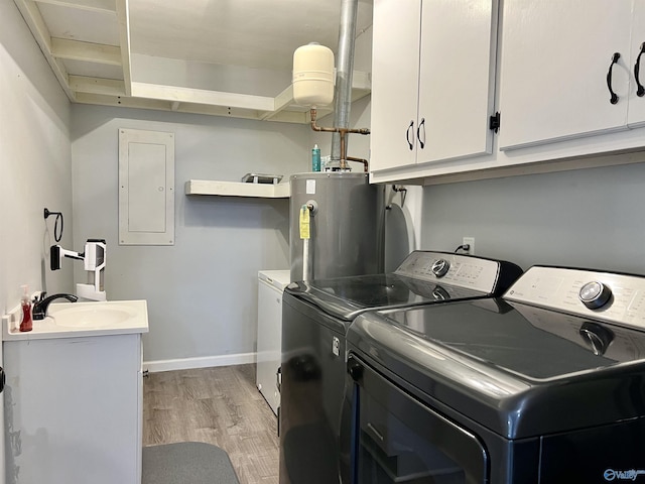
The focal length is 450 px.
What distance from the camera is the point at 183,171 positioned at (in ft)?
12.0

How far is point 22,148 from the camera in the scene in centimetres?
200

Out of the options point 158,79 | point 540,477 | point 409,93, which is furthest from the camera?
point 158,79

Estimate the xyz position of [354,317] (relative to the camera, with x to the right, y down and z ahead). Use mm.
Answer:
(92, 217, 1303)

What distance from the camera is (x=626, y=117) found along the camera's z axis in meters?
0.96

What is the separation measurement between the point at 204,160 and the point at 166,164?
0.30 m

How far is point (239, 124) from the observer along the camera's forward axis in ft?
12.4

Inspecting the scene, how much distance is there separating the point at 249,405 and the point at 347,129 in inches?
77.2

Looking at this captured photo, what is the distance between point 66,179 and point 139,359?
70.2 inches

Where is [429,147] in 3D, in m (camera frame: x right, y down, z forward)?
(0.38, -0.34, 1.61)

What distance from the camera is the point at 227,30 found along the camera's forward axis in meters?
2.94

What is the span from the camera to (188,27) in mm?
2914

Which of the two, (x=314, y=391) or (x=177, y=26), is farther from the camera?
(x=177, y=26)

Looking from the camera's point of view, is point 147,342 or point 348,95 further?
point 147,342

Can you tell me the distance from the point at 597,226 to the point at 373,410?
2.84ft

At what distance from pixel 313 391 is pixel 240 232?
251cm

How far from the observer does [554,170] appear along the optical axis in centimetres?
148

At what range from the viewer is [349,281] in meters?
1.84

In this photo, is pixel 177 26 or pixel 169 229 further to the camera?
pixel 169 229

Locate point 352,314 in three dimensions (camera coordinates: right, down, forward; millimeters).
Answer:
(87, 210, 1316)

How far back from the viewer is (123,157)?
3.48 m

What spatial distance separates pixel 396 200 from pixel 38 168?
1.86 metres

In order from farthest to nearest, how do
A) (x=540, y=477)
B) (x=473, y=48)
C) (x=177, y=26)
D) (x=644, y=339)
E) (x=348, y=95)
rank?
(x=177, y=26)
(x=348, y=95)
(x=473, y=48)
(x=644, y=339)
(x=540, y=477)
